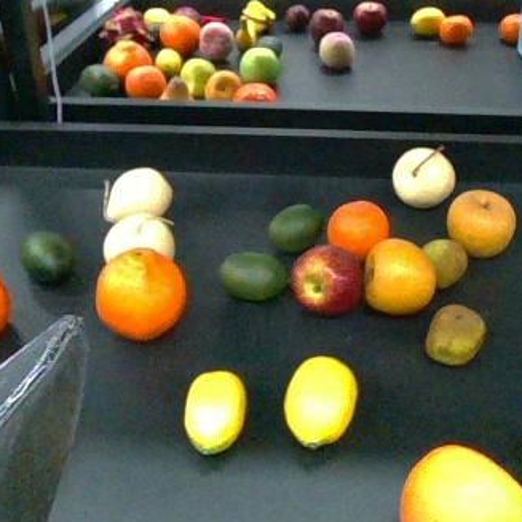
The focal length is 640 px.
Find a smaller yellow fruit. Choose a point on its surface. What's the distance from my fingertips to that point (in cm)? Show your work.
Where the fingertips would meet: at (338, 341), depth ~ 10.0 cm
Smaller yellow fruit: at (217, 409), depth ~ 57.3 cm
Ahead = object depth - fingertip depth = 57.3 - 10.0 = 47.3 cm
Right of the fingertips ~ -7.2 cm
Down from the fingertips ~ 16.8 cm
Distance = sqrt(ahead**2 + right**2 + down**2) = sqrt(47.3**2 + (-7.2)**2 + 16.8**2) = 50.7 cm
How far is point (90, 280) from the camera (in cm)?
78.9
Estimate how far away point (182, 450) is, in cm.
58.1
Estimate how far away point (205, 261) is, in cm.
82.7
